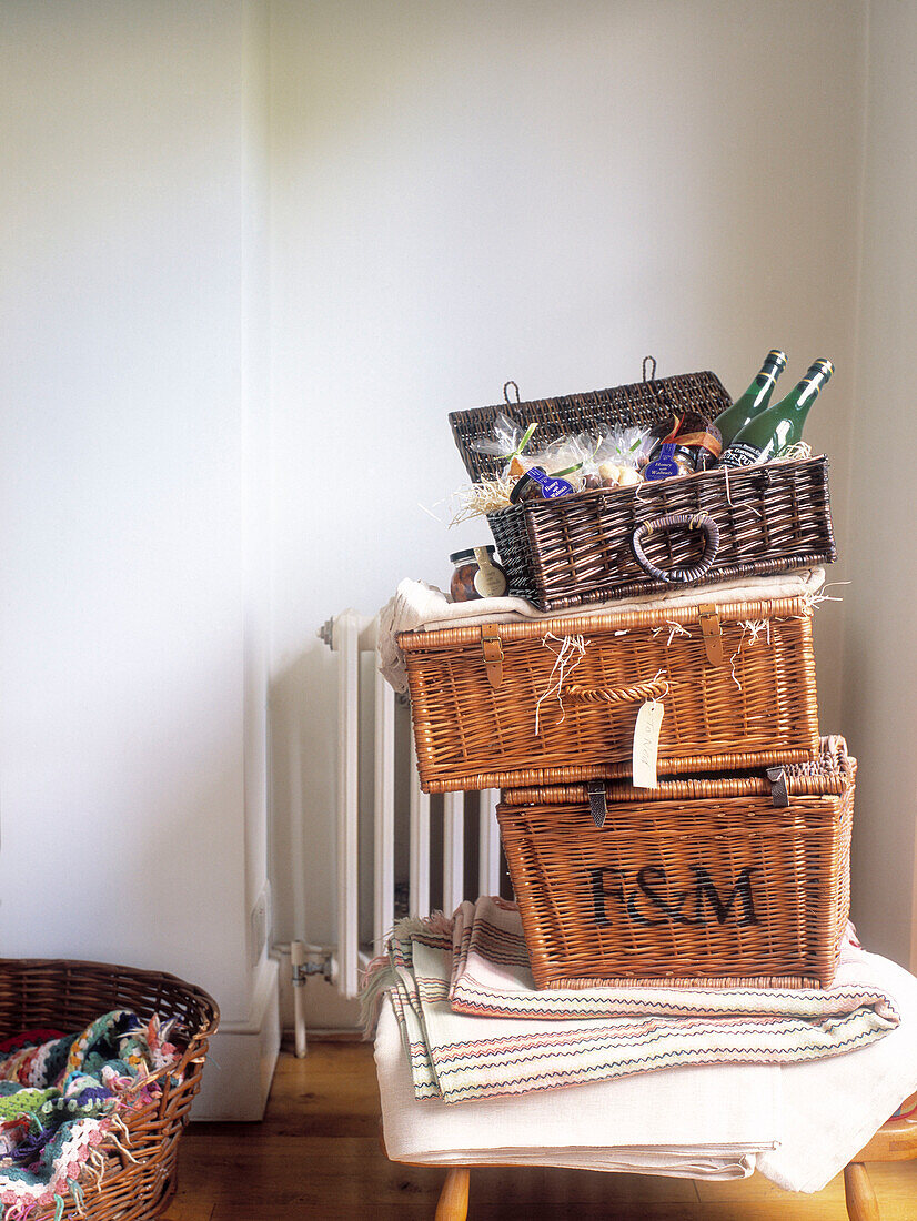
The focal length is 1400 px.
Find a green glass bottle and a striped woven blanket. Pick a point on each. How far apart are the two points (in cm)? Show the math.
Green glass bottle: pixel (778, 422), depth ≈ 165.6 cm
Striped woven blanket: pixel (590, 1026), depth ≈ 152.7 cm
Difference across the image ≈ 71.7 cm
Depth difference = 165.6 − 152.7 = 12.9 cm
Total distance = √(difference across the image² + depth difference²) = √(71.7² + 12.9²) = 72.9 cm
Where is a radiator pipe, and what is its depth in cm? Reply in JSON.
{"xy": [298, 997], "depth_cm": 217.7}
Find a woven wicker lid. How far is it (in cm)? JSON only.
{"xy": [588, 413], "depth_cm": 173.3}
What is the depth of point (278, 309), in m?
2.222
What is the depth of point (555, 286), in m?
2.205
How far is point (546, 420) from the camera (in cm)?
173.7
